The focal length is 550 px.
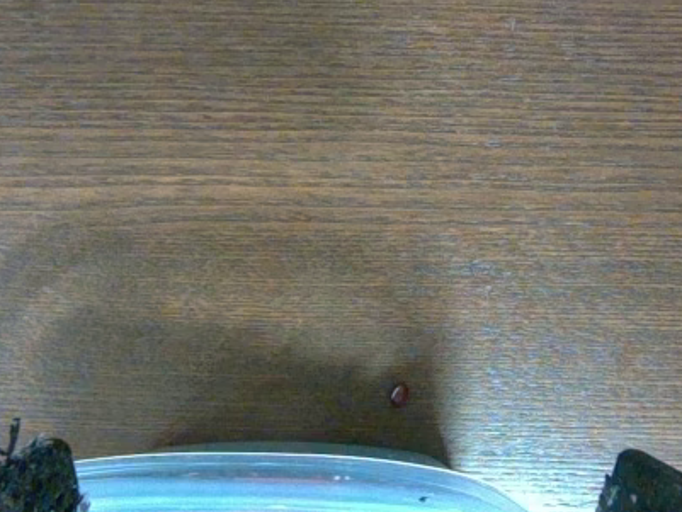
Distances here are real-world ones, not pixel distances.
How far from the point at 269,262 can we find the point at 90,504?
96mm

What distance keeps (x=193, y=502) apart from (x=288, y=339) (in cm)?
7.8

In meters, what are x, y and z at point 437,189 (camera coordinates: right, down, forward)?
(0.034, -0.023, 0.196)

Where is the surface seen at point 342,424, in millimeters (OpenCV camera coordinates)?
(1, 62, 201)

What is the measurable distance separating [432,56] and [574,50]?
49 mm

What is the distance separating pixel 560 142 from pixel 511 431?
0.346 ft

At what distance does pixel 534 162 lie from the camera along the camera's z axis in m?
0.195

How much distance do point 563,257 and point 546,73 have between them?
0.213 ft

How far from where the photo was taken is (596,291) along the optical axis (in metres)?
0.196

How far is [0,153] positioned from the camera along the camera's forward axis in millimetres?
201

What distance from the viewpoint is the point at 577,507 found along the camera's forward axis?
199mm

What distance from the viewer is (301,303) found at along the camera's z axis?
199 millimetres

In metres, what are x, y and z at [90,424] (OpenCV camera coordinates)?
(-0.093, 0.063, 0.204)

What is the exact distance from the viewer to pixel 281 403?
0.201 m

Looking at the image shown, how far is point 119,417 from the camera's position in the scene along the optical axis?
203mm

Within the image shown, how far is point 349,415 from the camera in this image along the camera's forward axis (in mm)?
200

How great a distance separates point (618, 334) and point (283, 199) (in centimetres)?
13.0

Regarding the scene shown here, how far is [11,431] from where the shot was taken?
20.5 centimetres
